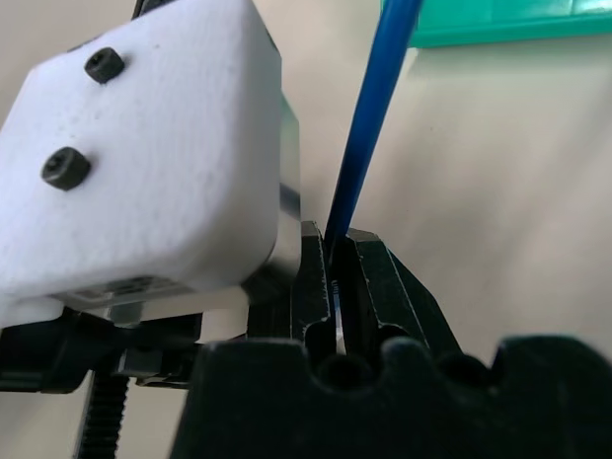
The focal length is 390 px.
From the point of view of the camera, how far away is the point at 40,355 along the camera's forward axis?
0.081 m

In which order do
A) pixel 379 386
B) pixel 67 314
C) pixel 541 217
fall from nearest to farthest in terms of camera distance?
1. pixel 379 386
2. pixel 67 314
3. pixel 541 217

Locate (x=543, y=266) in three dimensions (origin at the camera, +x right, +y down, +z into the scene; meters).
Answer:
(0.091, 0.014, 0.150)

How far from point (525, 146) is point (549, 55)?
0.168ft

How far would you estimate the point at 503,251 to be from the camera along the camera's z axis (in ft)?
0.514

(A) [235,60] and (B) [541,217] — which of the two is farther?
(B) [541,217]

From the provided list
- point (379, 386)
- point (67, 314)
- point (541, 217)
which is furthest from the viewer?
point (541, 217)

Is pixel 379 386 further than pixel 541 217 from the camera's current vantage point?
No

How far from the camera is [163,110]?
0.061m

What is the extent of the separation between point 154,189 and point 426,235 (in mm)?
134

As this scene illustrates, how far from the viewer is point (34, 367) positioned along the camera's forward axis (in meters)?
0.082

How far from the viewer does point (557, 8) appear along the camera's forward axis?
0.510 ft

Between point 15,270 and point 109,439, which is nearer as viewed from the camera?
point 15,270

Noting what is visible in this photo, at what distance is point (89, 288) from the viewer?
0.196 feet

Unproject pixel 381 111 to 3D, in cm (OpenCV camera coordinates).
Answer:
(1.5, -2.3, 7.6)

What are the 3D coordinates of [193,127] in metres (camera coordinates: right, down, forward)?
(-0.017, -0.016, 0.059)

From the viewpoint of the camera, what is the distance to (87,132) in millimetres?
64

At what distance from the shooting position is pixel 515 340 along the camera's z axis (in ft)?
0.209

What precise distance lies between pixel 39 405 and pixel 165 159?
20.3cm

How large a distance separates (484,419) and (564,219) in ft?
0.439

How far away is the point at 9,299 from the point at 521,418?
82 mm

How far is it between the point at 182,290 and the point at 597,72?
202 mm

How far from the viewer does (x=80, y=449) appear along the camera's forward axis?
0.307ft
